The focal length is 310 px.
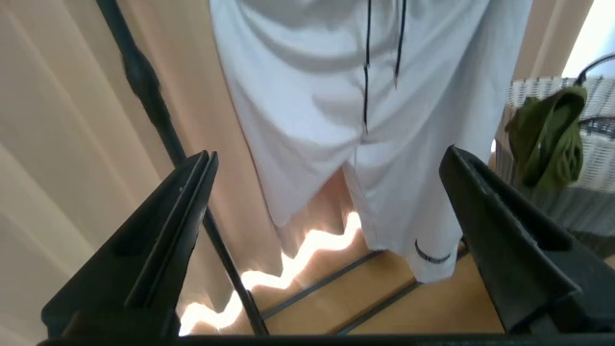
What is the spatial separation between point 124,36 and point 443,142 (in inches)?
19.08

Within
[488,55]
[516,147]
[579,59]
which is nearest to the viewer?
[488,55]

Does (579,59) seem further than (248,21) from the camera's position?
Yes

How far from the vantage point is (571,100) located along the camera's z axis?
66.8 centimetres

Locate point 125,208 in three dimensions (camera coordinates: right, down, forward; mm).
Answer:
(-343, 69, 599)

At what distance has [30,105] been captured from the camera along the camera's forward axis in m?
0.44

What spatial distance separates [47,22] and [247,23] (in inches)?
10.24

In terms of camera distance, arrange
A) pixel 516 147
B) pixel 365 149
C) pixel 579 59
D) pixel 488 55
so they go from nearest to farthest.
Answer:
pixel 488 55, pixel 365 149, pixel 516 147, pixel 579 59

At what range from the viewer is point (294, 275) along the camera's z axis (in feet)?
3.30

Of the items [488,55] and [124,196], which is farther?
[124,196]

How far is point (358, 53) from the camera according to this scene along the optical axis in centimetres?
46.3

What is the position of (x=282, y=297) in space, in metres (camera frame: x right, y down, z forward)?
(-0.066, 0.386, 0.961)

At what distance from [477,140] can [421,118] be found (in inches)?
3.53

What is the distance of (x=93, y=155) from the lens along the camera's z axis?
0.51m

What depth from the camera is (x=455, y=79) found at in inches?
17.84

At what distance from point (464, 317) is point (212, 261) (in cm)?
72.4

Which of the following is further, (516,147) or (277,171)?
(516,147)

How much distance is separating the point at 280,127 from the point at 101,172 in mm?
323

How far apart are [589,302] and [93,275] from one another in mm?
141

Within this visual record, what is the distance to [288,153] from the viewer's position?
0.54 meters

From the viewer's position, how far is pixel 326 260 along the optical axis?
3.374 feet

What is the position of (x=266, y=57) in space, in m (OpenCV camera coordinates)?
(-0.055, -0.173, 0.468)

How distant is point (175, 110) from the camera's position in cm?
58.5
